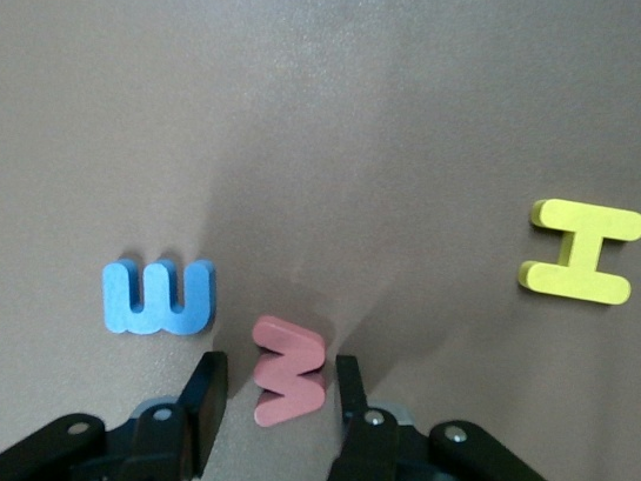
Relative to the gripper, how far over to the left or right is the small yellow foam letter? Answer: right 10 centimetres
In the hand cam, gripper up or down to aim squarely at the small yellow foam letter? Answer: up
